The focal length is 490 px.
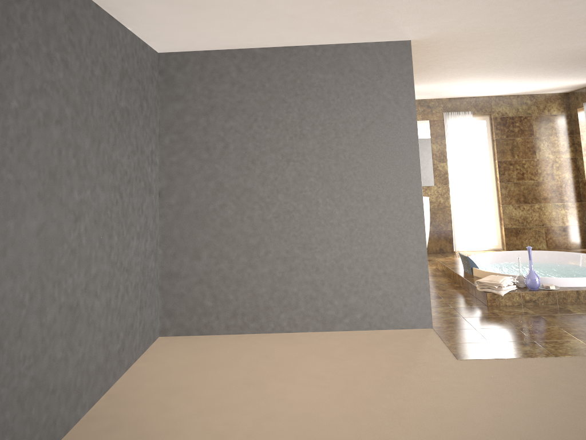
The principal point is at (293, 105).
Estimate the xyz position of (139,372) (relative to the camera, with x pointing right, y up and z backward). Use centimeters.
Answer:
(-107, -187, -346)

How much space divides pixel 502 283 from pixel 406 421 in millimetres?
2505

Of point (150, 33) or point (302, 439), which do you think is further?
point (150, 33)

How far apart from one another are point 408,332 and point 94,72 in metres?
3.20

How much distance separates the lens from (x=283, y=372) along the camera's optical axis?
3360mm

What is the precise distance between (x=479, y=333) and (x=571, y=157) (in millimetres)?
5154

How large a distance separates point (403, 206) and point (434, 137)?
4.11 metres

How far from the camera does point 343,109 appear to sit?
4454 millimetres

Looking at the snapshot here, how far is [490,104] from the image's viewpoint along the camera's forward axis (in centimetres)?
821

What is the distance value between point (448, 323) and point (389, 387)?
1443mm

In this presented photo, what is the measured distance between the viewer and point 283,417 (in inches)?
107

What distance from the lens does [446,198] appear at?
8.03 meters

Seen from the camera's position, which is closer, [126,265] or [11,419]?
[11,419]

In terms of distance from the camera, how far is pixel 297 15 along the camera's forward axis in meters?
3.70

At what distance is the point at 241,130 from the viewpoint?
176 inches

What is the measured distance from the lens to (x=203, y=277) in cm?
430

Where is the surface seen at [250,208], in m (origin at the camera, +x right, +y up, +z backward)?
(-0.38, -0.91, -4.36)

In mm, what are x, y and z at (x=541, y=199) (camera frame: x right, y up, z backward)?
(4008, -1497, -7972)

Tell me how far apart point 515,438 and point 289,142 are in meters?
2.64

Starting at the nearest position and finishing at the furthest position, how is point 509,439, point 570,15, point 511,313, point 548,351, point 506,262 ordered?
point 509,439 → point 548,351 → point 570,15 → point 511,313 → point 506,262

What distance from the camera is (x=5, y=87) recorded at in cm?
225

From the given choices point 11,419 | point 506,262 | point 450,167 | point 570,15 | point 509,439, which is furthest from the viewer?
point 450,167

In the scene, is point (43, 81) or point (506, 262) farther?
point (506, 262)
